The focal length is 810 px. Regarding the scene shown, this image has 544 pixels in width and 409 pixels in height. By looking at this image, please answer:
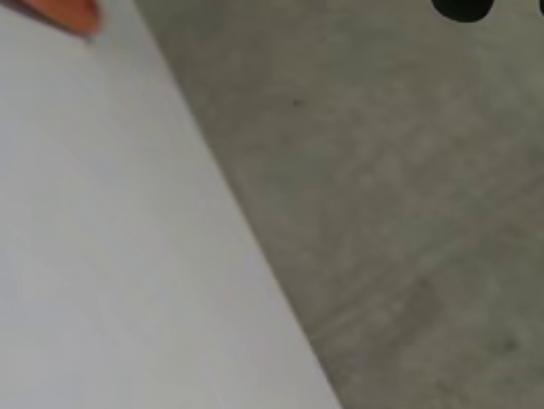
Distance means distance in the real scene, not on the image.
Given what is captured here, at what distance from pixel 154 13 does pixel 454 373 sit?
20.17 inches

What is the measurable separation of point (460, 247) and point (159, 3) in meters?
0.444

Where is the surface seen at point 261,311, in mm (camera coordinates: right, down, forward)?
(-8, 90, 674)

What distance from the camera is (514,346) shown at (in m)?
0.642

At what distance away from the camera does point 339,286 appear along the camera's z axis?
72.8 cm

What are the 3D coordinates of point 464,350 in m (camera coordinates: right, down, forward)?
(0.161, 0.122, 0.660)

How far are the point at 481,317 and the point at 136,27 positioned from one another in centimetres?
44.5

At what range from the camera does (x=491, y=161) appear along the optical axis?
69.4 centimetres

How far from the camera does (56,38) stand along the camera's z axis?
2.106 ft

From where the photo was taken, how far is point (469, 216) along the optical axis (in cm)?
69.0

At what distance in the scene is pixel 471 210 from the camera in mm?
690

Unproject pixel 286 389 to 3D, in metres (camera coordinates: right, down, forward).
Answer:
(0.011, 0.144, 0.621)

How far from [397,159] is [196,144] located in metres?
0.189

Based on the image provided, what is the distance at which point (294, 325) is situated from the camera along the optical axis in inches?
27.87

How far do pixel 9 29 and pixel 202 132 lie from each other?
28.7cm

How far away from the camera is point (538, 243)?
65.6 centimetres

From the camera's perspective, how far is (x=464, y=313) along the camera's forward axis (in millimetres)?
669
